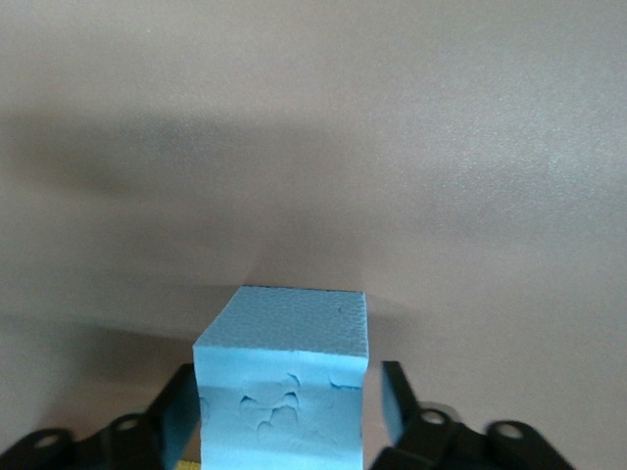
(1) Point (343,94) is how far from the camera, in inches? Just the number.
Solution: 6.3
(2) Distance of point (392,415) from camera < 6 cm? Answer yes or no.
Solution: no
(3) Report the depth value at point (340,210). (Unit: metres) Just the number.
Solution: 0.170
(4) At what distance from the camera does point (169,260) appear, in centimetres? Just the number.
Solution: 18.3
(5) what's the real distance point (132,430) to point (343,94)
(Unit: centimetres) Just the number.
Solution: 14.1
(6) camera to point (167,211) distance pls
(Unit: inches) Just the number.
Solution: 7.0
